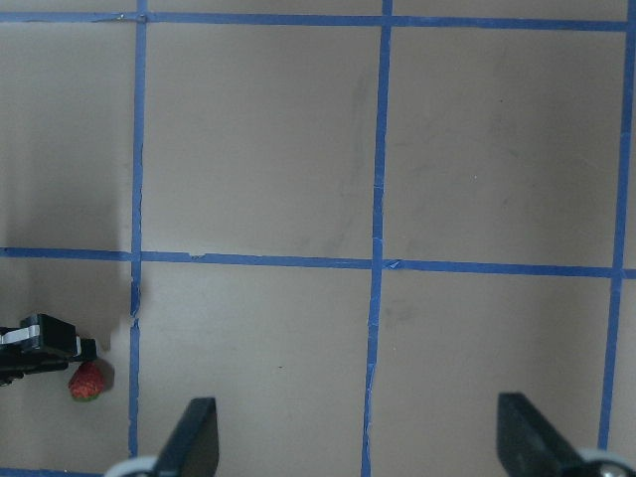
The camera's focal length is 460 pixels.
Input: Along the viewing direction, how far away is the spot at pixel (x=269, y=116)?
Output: The spot at pixel (x=269, y=116) has a depth from the camera of 18 inches.
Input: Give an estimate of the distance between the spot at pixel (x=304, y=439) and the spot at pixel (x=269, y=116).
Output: Measured point to point, the spot at pixel (x=304, y=439) and the spot at pixel (x=269, y=116) are 13 inches apart.
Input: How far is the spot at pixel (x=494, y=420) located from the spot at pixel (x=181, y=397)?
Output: The straight-line distance between the spot at pixel (x=494, y=420) and the spot at pixel (x=181, y=397) is 13 inches.
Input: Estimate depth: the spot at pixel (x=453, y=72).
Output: From the viewpoint of this photo, the spot at pixel (x=453, y=72) is 18 inches away.
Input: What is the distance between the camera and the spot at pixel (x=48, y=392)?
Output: The distance from the camera to the spot at pixel (x=48, y=392) is 19 inches.
